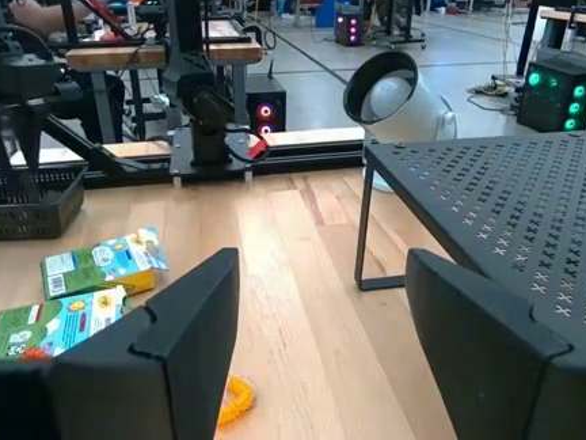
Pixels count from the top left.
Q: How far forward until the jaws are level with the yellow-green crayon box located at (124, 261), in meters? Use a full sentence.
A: Ignoring sideways offset, the yellow-green crayon box located at (124, 261) is ahead of the fingertips along the tool axis by 0.295 meters.
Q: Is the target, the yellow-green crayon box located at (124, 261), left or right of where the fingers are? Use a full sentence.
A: With respect to the fingers, the yellow-green crayon box located at (124, 261) is located on the left.
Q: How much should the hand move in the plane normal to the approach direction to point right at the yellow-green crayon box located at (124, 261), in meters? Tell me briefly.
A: Move 0.175 meters to the left and 0.165 meters down.
